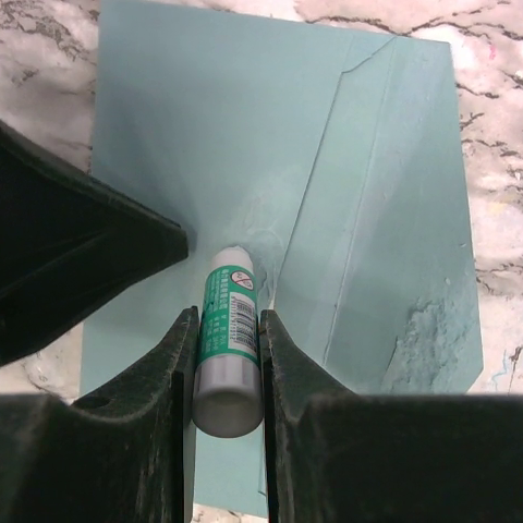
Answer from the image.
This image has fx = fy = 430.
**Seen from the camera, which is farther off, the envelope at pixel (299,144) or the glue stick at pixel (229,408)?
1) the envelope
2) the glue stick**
1

